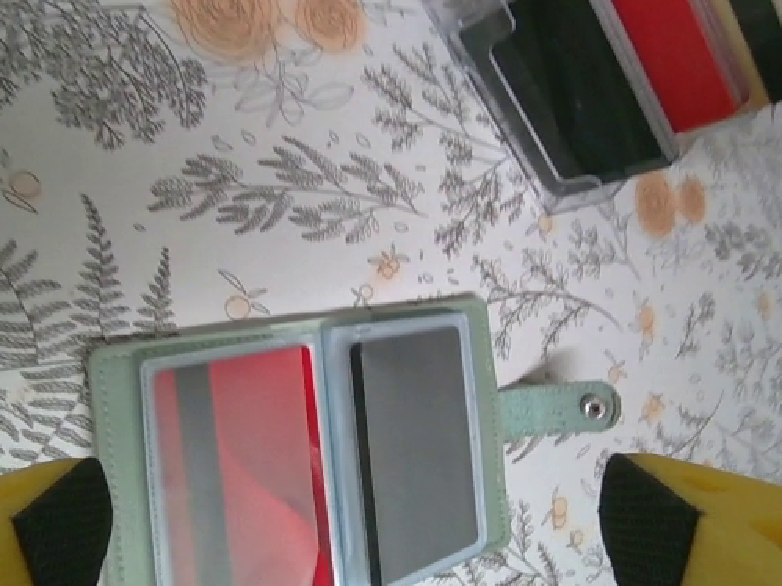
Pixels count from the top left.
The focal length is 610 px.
**Reading the objects left to right like words in a sentence, does the snap strap at column 560, row 406 come before or after the red credit card at column 246, row 480?**
after

**If the robot grabbed at the view's centre and missed the snap strap at column 560, row 406, which way should the next attempt move, right or left?**
right

